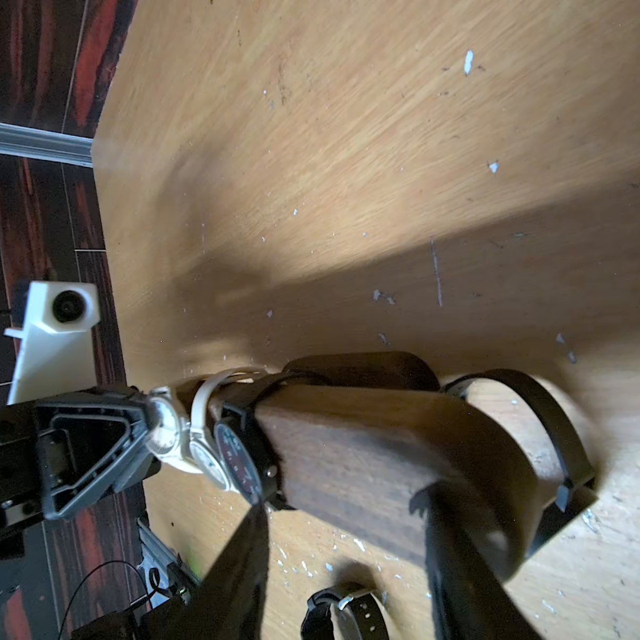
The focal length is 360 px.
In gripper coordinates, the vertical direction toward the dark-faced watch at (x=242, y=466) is down.
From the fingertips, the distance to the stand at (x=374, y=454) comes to 1.9 centimetres.
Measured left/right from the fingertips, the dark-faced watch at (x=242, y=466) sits 4.0 centimetres to the left.
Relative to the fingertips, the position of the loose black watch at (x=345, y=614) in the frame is lower.
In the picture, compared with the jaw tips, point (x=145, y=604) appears lower.
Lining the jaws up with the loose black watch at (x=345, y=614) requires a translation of 0.4 centimetres to the right and 17.6 centimetres down.
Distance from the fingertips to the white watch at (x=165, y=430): 14.3 centimetres.
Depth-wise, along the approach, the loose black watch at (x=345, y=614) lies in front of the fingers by 6.4 centimetres.
